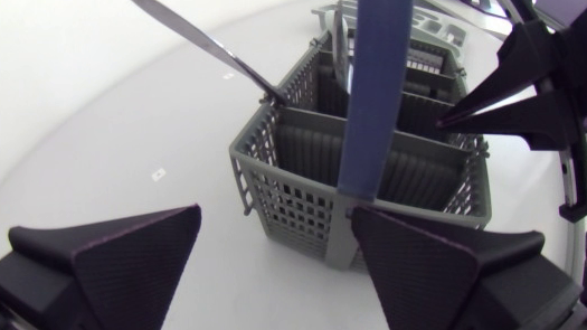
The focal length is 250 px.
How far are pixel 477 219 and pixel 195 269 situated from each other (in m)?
0.224

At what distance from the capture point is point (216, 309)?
18.5cm

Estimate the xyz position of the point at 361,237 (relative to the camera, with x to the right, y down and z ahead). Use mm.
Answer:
(28, 30, 100)

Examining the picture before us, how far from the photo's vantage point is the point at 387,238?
3.10 inches

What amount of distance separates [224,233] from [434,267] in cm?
21.2

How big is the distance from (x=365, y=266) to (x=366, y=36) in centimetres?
17.6

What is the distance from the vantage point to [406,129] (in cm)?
22.4

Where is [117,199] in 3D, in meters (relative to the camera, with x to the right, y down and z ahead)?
(-0.220, 0.047, 0.263)

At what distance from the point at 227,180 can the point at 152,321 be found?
22.0 centimetres

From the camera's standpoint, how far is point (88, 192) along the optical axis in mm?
272

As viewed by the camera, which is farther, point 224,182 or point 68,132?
point 68,132

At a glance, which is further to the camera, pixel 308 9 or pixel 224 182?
pixel 308 9

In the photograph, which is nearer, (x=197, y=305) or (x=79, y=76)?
(x=197, y=305)

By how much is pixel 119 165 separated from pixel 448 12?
4.111 ft

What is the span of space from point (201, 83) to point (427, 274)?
0.455m

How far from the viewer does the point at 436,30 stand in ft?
1.706

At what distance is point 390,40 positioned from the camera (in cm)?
6.2

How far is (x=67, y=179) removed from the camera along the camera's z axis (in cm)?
28.9

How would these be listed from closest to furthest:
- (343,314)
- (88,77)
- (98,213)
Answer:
(343,314), (98,213), (88,77)

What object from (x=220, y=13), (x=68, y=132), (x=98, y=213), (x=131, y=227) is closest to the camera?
(x=131, y=227)

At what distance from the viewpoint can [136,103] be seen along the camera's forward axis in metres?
0.406

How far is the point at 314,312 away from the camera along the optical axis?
18.2 cm

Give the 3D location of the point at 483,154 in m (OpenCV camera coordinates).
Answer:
(0.123, -0.005, 0.130)
